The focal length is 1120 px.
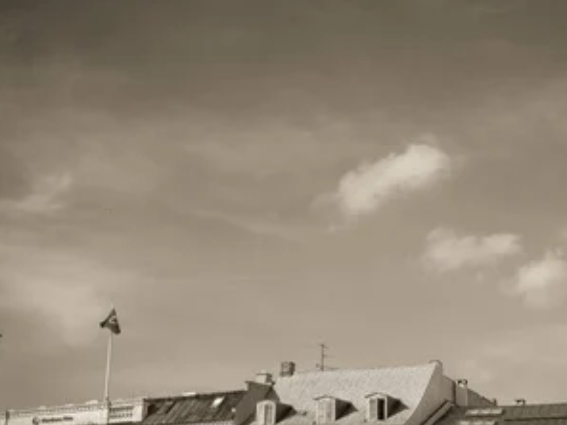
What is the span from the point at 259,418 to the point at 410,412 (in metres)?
9.14

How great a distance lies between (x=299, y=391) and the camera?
2691 inches

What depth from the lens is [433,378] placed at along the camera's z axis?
6546 cm

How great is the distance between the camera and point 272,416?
215ft

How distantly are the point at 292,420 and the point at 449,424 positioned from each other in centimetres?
931

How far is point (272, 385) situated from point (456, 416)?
482 inches

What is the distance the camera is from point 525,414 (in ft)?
203

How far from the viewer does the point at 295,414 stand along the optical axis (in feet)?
217

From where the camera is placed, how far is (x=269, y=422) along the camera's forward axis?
65.3 m

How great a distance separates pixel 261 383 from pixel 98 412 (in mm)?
10396

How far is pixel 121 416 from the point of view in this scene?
70.3 meters

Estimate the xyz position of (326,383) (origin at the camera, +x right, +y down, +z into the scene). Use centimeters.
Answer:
(262, 1048, 6835)

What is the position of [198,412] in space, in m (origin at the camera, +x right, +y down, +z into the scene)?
(-5.12, 12.10, 68.20)

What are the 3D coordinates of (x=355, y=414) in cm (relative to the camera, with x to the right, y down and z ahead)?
(411, 1162, 6415)

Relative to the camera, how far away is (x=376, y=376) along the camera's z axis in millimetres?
67273

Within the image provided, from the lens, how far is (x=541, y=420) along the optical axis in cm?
5999
